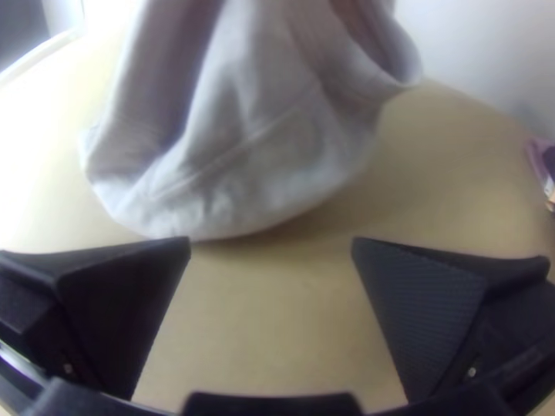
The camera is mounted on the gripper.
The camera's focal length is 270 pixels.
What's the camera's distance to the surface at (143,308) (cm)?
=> about 7.3 cm
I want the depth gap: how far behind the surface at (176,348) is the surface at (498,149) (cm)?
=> about 12.0 cm
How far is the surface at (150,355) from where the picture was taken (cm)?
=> about 12.0 cm
